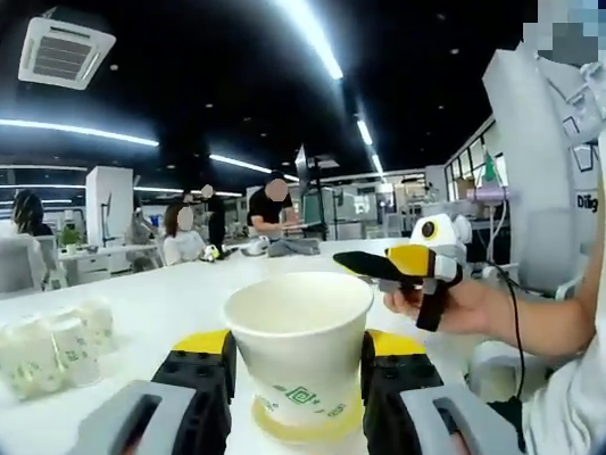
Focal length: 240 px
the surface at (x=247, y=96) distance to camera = 285.3 cm
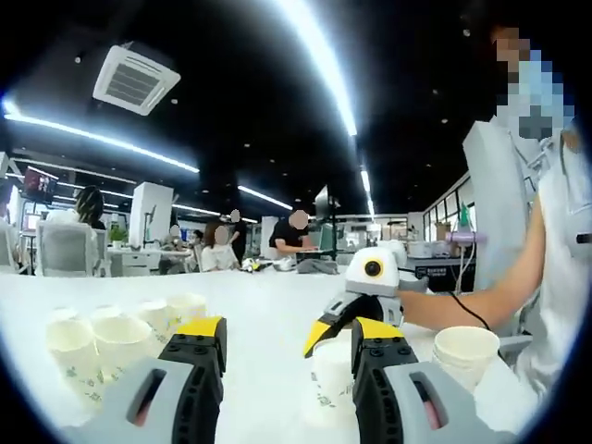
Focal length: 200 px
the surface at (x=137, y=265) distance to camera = 191.3 cm
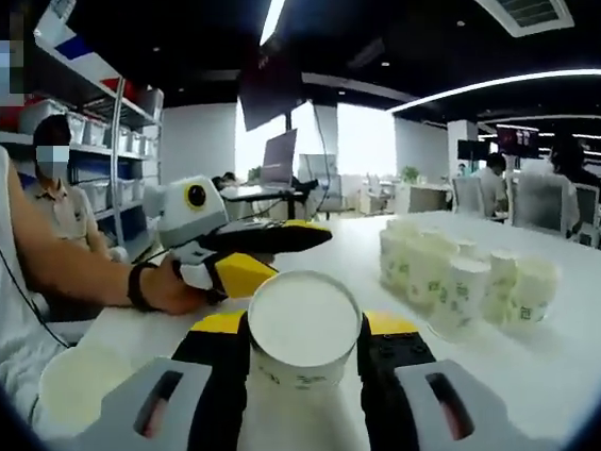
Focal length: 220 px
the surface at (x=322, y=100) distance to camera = 476.1 cm
